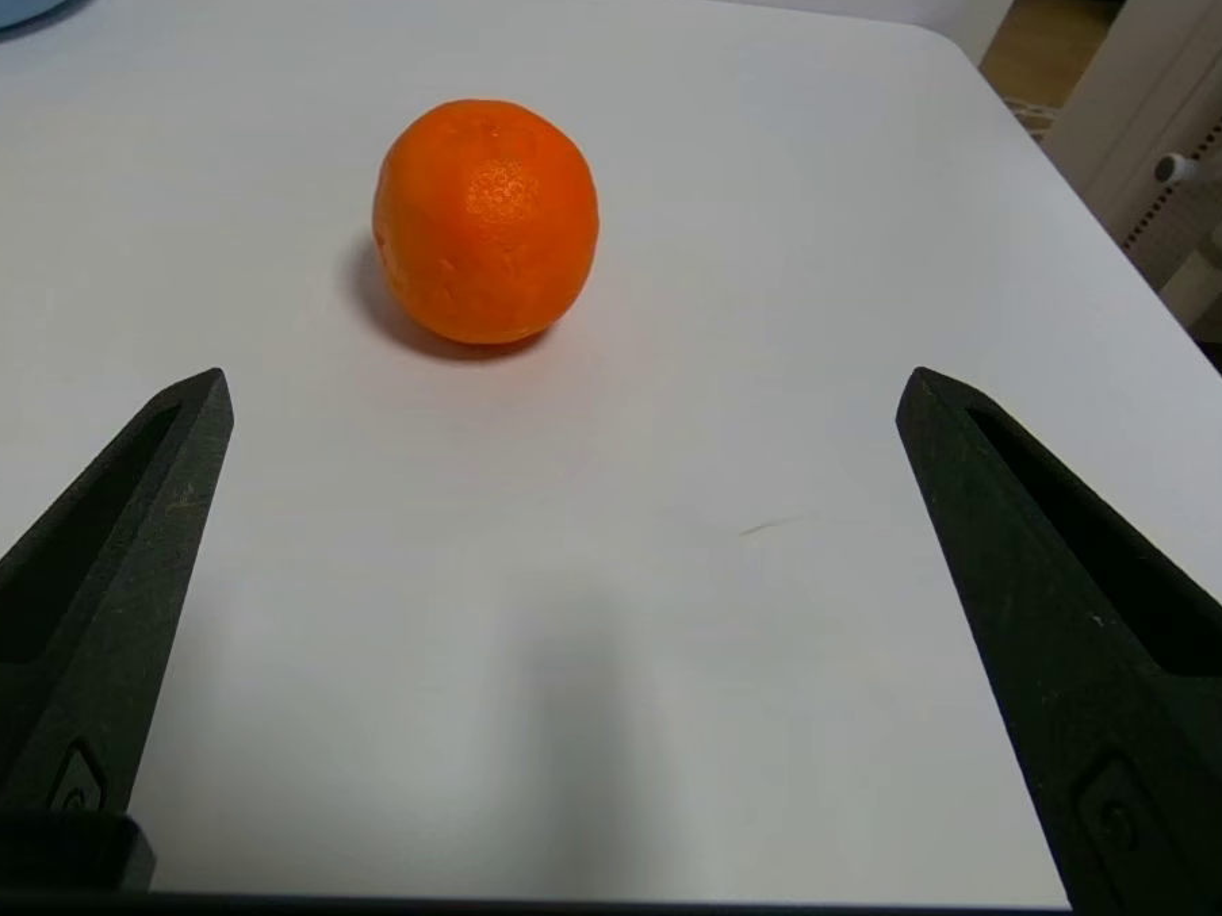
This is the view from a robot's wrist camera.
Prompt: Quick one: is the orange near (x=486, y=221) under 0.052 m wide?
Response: No.

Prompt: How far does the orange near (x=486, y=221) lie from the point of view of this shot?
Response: Approx. 25.6 cm.

